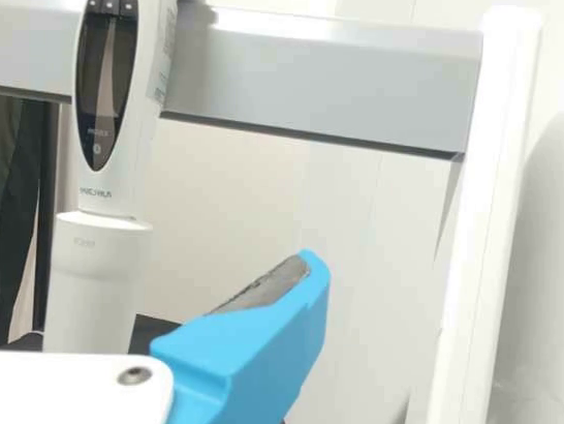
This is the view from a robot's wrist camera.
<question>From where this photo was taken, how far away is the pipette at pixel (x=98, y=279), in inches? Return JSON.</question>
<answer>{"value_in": 6.8}</answer>
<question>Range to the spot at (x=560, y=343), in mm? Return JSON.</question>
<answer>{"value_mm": 194}</answer>
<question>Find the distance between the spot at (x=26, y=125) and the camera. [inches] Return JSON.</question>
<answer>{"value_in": 40.1}</answer>
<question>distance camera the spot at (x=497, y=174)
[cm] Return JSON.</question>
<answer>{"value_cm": 17.0}</answer>
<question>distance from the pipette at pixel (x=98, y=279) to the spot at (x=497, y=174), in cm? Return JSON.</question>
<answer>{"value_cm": 15.5}</answer>
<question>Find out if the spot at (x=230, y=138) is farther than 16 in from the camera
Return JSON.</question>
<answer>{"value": true}</answer>
